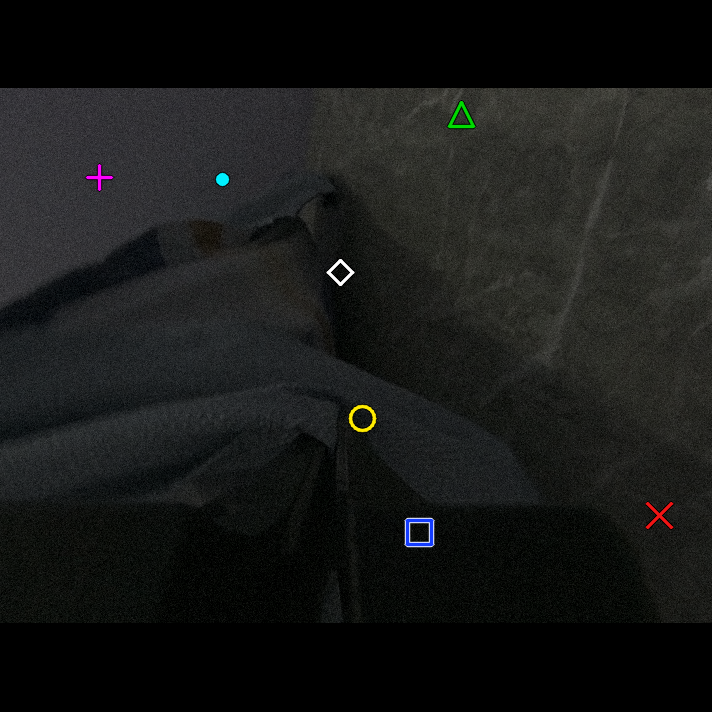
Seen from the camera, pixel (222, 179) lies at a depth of sixty-one centimetres.
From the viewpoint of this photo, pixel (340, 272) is fifty-one centimetres away.
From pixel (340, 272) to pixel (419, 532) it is forty-nine centimetres.
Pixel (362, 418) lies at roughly fourteen centimetres from the camera.
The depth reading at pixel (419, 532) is three centimetres.
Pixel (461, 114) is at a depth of thirty-one centimetres.
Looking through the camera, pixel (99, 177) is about fifty-seven centimetres away.
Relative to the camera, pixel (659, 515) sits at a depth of twenty centimetres.
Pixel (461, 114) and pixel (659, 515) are twenty-five centimetres apart.
